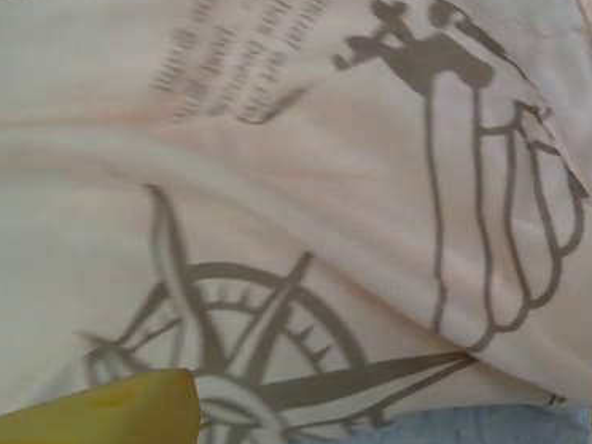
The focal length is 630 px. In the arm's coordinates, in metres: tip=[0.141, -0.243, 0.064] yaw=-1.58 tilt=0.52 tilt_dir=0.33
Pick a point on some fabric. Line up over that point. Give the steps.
Fabric: pixel (272, 89)
Where the gripper would land: (430, 340)
Error right in the image ≈ -0.037 m
Error up in the image ≈ 0.056 m
Image right, in the arm's axes = (cos(yaw), sin(yaw)) = (cos(-1.58), sin(-1.58)) = (-0.009, -1.000)
Image up, in the arm's axes = (-sin(yaw), cos(yaw)) = (1.000, -0.009)
Move = error right × image right + error up × image up = -0.037 × (-0.009, -1.000) + 0.056 × (1.000, -0.009) = (0.056, 0.036) m
New position = tip + move = (0.141, -0.243) + (0.056, 0.036) = (0.197, -0.207) m
Length of the move = √(0.056² + 0.036²) = 0.067 m
Lined up before moving (within 0.02 m)? 0.067 ≥ 0.02, so no
